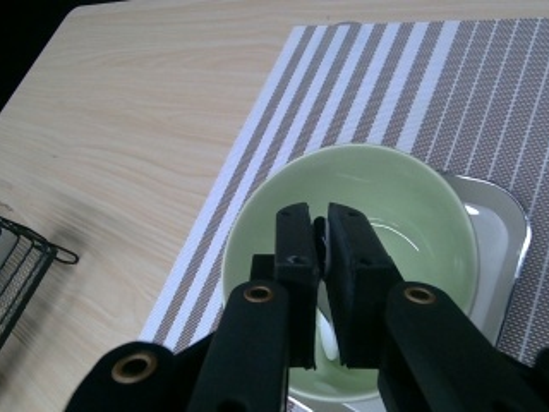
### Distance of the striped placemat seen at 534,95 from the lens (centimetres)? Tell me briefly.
Along the camera's viewing axis, the striped placemat seen at 534,95 is 22.9 cm out.

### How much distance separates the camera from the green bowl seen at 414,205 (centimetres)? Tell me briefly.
From the lens, the green bowl seen at 414,205 is about 19.3 cm away.

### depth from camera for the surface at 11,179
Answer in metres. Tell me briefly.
Relative to the camera, the surface at 11,179 sits at a depth of 0.495 m.

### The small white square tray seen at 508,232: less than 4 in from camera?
No

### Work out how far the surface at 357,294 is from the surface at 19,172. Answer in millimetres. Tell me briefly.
The Euclidean distance from the surface at 357,294 to the surface at 19,172 measures 550 mm.

